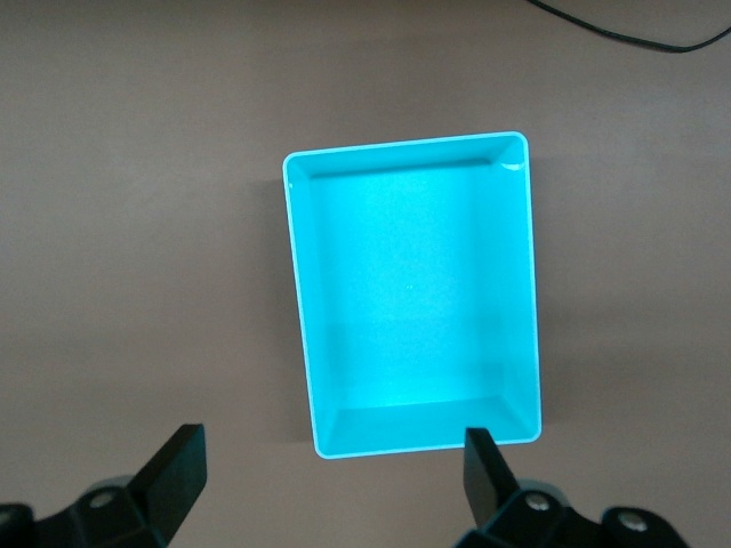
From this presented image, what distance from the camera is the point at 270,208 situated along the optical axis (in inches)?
19.14

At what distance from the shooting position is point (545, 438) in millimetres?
515

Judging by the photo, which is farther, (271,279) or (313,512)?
(313,512)

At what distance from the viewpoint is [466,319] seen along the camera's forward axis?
499 mm

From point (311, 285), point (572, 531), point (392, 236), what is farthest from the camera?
point (392, 236)

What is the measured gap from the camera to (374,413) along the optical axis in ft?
1.639

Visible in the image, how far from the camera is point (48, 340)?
510mm

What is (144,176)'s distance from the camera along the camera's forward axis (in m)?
0.484

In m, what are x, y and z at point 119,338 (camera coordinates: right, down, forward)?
(-0.288, 0.073, 0.508)

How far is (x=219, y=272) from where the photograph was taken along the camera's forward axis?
0.496 m

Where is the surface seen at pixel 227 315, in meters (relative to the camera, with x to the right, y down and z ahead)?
(-0.160, 0.046, 0.503)

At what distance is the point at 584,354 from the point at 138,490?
1.628 feet

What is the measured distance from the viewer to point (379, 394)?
51.2 cm

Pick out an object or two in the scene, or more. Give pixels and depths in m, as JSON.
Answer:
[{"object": "bin", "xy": [411, 292], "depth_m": 0.496}]

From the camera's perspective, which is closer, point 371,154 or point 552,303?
point 371,154

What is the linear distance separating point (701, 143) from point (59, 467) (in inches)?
32.44

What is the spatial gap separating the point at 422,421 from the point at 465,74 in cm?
37.2

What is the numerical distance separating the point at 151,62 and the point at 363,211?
277 millimetres
